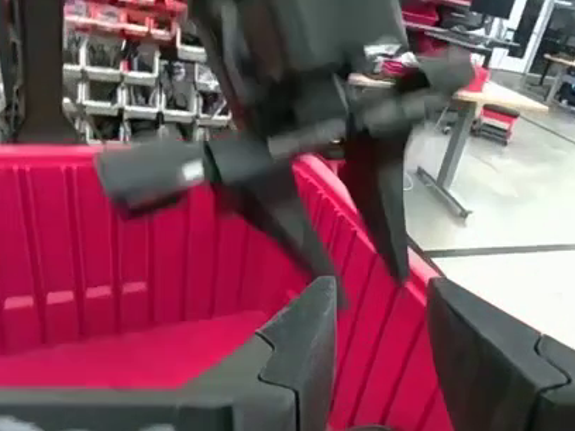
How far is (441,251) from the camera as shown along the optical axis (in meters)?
2.30

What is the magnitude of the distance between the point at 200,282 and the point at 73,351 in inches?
5.21

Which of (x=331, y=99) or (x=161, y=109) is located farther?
(x=161, y=109)

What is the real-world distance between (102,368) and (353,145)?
345mm

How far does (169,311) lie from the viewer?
0.49 m

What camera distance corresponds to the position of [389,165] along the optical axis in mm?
218

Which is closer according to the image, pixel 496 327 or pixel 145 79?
pixel 496 327

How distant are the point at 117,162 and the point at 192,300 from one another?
0.32 metres

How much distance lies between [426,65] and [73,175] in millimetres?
303

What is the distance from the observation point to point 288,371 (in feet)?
0.20

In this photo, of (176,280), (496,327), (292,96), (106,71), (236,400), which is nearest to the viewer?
(236,400)

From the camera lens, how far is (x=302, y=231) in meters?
0.21

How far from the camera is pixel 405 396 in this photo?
1.030ft

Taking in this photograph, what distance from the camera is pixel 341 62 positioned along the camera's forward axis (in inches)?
6.70

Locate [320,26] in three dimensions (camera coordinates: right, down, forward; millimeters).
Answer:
(12, -68, 163)

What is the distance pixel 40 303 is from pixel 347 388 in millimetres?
290

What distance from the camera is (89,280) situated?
1.464 ft

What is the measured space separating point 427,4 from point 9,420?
4628 millimetres

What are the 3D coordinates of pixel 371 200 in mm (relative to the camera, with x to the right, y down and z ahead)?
(43, -8, 227)

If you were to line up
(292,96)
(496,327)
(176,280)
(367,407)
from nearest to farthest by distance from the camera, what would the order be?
(496,327) → (292,96) → (367,407) → (176,280)

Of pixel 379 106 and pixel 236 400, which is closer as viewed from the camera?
pixel 236 400

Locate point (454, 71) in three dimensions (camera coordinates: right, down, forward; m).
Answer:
(0.087, -0.075, 0.229)

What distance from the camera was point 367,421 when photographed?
355 mm
